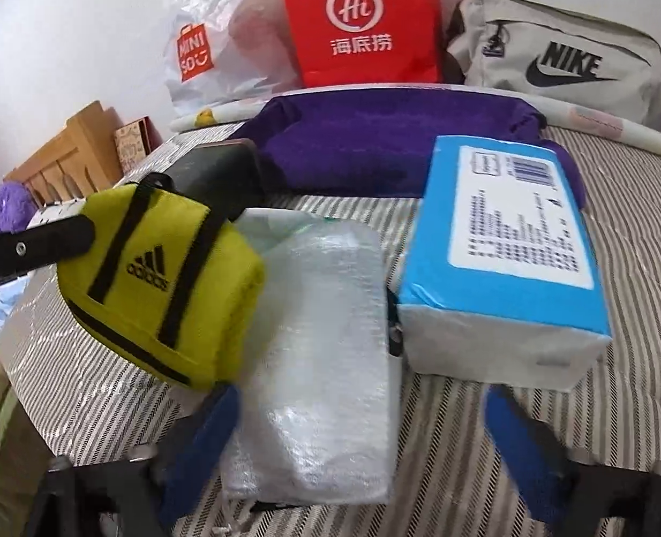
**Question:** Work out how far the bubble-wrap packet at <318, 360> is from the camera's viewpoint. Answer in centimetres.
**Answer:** 12.3 centimetres

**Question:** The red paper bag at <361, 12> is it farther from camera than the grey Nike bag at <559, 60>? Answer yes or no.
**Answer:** yes

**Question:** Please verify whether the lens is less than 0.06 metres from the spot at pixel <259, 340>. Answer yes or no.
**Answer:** no

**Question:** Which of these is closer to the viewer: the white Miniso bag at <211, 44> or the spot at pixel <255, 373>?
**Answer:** the spot at pixel <255, 373>

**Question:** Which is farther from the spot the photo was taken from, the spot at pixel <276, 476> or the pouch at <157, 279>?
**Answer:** the pouch at <157, 279>

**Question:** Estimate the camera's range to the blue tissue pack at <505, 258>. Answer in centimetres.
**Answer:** 12.4 centimetres

